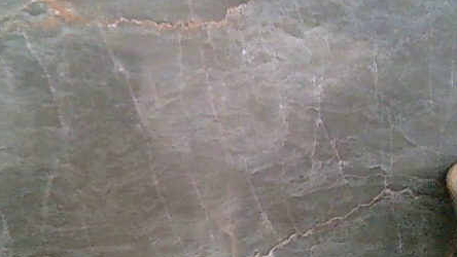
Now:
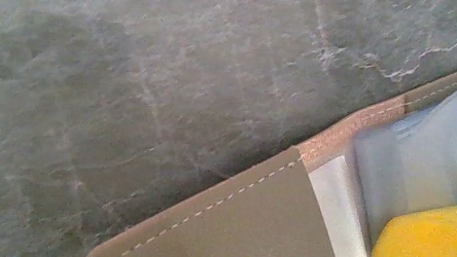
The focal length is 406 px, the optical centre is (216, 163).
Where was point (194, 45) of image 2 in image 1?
[408, 38]
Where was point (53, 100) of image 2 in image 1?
[319, 57]
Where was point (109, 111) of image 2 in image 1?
[350, 73]
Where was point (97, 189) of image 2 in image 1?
[329, 128]
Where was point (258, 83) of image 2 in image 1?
[442, 75]
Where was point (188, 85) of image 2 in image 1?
[400, 66]
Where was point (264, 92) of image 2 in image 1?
[444, 81]
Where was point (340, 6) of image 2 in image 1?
out of view
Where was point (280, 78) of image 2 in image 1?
[456, 74]
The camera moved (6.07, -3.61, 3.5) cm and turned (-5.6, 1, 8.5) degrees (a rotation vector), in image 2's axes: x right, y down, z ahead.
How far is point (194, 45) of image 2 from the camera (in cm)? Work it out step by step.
In image 1: (408, 38)
Lens distortion: small
With the camera's turn undone = (408, 38) rotated by (5.6, -1, -8.5) degrees = (383, -33)
Parallax in x = 383 - 194 = 189 px
Pixels from centre = 383 - 216 = 167 px
Depth = (focal length · move right - pixels from centre · move ahead) / parallax = (406 · 6.07 - 167 · 3.5) / 189 = (2464.42 - 584.5) / 189 = 1879.92 / 189 = 9.9 cm
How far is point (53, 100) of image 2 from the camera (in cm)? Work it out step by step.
In image 1: (319, 57)
Lens distortion: small
With the camera's turn undone = (319, 57) rotated by (5.6, -1, -8.5) degrees = (295, 0)
Parallax in x = 295 - 53 = 242 px
Pixels from centre = 295 - 216 = 79 px
Depth = (focal length · move right - pixels from centre · move ahead) / parallax = (406 · 6.07 - 79 · 3.5) / 242 = (2464.42 - 276.5) / 242 = 2187.92 / 242 = 9.0 cm
